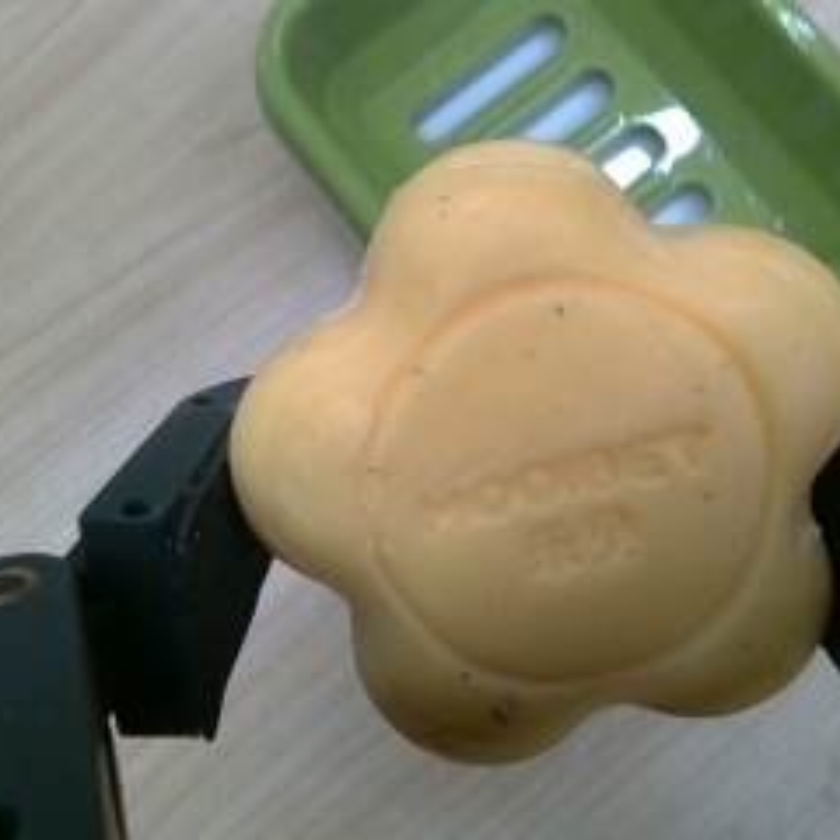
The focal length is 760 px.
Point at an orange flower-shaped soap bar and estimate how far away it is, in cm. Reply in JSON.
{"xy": [537, 439], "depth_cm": 6.4}
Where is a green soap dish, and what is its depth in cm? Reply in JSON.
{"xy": [701, 92], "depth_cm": 15.6}
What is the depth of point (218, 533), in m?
0.08
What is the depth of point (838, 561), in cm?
8.0
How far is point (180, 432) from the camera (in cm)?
8.3
